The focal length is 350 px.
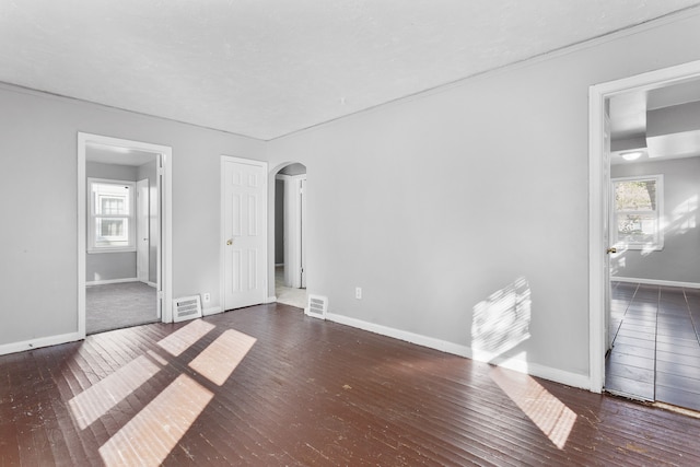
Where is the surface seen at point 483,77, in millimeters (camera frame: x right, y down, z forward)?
(1196, -1396, 3080)

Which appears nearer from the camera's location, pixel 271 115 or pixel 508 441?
pixel 508 441

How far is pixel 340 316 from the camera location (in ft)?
14.4

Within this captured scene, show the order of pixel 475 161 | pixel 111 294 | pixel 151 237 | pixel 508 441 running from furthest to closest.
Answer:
pixel 151 237, pixel 111 294, pixel 475 161, pixel 508 441

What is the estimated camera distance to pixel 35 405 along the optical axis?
2.37 metres

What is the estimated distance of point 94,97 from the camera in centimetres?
359

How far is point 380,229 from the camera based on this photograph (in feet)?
12.9

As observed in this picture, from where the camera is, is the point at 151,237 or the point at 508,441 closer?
the point at 508,441

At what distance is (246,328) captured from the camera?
4.12 metres

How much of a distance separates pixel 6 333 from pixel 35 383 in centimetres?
105

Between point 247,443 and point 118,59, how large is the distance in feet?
9.82

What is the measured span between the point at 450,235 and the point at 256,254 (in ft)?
10.2

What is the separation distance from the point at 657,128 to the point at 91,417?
20.3 feet

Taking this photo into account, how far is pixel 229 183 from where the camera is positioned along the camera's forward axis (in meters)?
4.96

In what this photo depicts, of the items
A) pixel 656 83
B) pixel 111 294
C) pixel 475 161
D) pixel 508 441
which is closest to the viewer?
pixel 508 441

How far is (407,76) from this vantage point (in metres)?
3.11

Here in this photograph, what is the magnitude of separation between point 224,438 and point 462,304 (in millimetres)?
2254

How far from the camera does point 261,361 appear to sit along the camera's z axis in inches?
123

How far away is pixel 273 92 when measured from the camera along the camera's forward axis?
3.48 m

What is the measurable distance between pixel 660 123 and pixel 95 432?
239 inches

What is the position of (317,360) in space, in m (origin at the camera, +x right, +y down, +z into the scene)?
(-0.30, 1.17, 3.17)

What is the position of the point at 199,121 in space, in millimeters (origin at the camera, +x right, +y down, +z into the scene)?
(-1938, -1438, 4449)

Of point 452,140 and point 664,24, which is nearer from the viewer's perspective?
point 664,24
